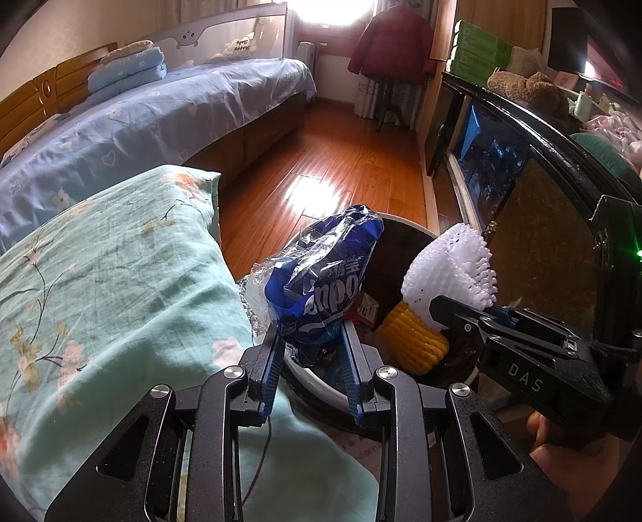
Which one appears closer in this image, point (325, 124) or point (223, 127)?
point (223, 127)

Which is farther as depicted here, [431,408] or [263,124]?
[263,124]

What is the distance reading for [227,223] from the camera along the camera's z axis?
92.2 centimetres

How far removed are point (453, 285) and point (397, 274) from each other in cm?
14.9

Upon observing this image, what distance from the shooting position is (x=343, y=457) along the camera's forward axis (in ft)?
0.368

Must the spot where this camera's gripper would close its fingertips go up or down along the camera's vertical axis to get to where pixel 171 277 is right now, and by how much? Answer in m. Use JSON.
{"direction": "up", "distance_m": 0.025}

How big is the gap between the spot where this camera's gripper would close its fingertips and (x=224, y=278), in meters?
0.098

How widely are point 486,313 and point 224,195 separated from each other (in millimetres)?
1075

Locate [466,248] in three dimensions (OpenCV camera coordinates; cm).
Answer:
(11.3, -1.1, 15.3)

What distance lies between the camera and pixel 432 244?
163 mm

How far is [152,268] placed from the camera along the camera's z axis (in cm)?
16.9

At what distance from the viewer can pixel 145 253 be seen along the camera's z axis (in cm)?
17.8

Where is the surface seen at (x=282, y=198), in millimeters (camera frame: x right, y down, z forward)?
(-113, -279, 1039)

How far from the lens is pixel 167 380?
11.6 centimetres

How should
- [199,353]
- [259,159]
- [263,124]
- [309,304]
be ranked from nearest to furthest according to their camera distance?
[309,304], [199,353], [263,124], [259,159]

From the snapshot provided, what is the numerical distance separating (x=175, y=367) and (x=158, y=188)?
0.210 metres

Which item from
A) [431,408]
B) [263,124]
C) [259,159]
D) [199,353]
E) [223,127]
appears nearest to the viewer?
[431,408]

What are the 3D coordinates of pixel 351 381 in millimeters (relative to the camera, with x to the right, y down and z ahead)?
(15, 41, 79)

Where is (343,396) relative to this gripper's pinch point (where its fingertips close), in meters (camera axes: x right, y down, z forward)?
(0.022, 0.048, 0.009)

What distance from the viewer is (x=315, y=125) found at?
1.663m

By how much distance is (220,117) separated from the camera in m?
0.695

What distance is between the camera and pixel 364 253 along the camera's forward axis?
132 mm

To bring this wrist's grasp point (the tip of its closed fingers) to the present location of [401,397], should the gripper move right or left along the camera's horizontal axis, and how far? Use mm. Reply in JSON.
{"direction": "right", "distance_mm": 28}

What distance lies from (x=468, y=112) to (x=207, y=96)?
0.919 meters

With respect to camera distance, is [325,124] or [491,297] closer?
[491,297]

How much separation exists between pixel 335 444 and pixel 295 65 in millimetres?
1610

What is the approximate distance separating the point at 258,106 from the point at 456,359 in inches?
43.11
